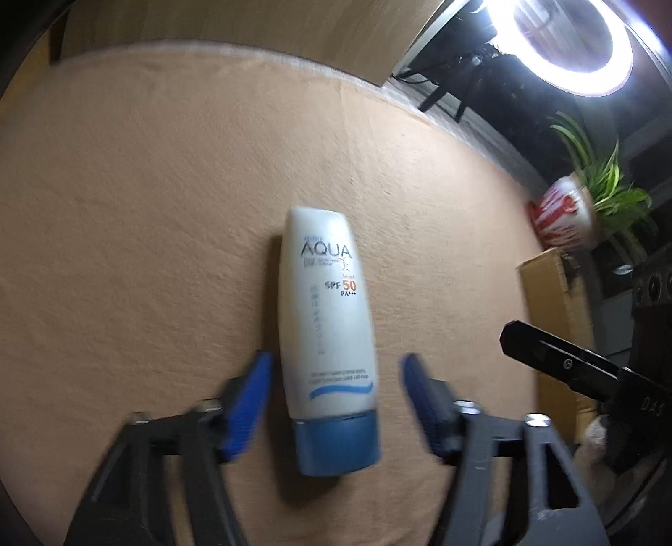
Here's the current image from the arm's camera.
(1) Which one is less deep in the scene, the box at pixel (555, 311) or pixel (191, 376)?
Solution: The closer one is pixel (191, 376).
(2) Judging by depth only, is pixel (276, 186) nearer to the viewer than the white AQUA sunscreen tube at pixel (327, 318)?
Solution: No
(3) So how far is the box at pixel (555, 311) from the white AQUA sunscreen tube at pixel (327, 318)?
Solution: It comes to 29.8 cm.
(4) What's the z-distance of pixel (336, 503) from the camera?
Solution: 10.7 cm or so.
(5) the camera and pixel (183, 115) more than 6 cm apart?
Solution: Yes
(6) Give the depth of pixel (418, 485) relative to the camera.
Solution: The camera is 13.0 cm from pixel (418, 485).
